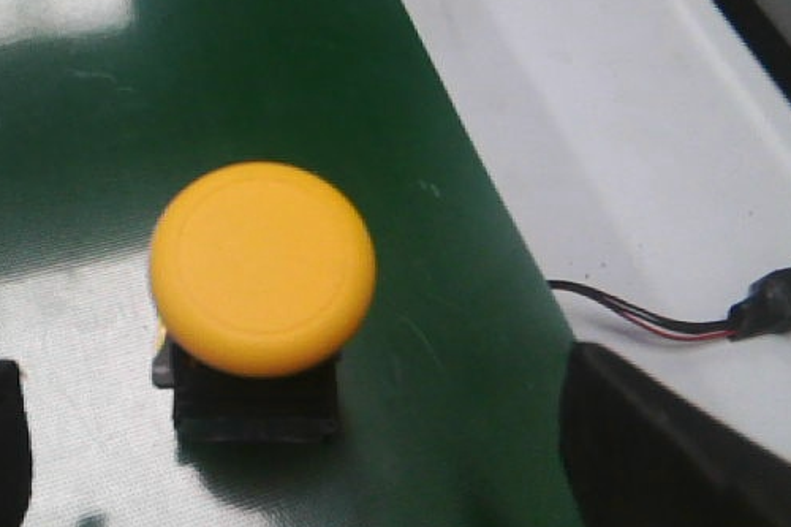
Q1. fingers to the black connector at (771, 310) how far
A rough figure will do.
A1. Approx. 23 cm.

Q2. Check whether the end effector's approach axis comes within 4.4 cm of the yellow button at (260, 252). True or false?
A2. True.

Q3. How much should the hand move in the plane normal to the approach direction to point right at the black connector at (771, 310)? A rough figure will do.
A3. 17 cm right; 6 cm down.

